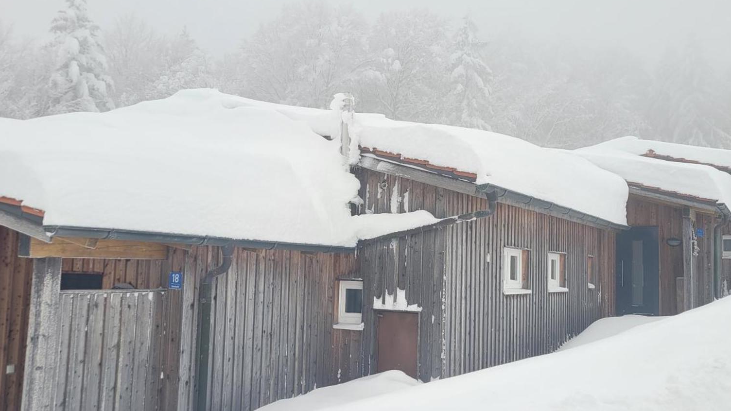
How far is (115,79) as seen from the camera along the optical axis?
3992 cm

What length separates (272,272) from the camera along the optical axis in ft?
28.3

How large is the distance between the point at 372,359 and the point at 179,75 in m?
28.2

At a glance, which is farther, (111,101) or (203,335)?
(111,101)

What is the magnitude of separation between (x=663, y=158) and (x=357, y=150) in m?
11.6

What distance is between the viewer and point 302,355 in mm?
9007

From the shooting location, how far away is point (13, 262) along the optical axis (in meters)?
6.69

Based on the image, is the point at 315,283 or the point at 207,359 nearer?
the point at 207,359

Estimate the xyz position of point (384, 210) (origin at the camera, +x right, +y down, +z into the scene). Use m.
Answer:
(0.30, 0.07, 9.70)

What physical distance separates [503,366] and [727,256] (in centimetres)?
1165

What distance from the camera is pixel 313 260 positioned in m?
9.31

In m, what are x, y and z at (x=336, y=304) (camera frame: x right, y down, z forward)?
(-0.45, 1.57, 9.71)

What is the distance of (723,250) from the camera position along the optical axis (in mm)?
15086

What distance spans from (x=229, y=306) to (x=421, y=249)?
2.87 m

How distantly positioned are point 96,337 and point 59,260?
931mm

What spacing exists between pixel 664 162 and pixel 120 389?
1280cm

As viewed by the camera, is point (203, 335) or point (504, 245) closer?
point (203, 335)

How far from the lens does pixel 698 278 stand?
13399 mm

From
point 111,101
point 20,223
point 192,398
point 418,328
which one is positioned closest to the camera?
point 20,223

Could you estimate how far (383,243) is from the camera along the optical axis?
31.0 ft

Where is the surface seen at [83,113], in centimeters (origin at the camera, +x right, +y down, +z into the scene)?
(-431, -141, 962)

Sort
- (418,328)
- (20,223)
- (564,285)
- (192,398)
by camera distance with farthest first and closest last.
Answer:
(564,285)
(418,328)
(192,398)
(20,223)

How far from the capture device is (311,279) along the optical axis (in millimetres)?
9264
